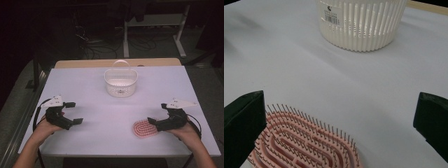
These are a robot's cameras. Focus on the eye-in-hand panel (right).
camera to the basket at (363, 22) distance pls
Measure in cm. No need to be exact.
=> Maybe 22 cm.
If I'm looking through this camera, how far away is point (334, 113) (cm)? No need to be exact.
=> The camera is 19 cm from point (334, 113).
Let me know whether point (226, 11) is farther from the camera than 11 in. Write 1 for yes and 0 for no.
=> 1
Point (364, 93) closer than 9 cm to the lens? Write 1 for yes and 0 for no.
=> 0
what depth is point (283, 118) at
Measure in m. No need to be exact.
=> It's roughly 0.18 m from the lens.
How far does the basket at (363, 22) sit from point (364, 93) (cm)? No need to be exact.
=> Roughly 10 cm in a straight line.
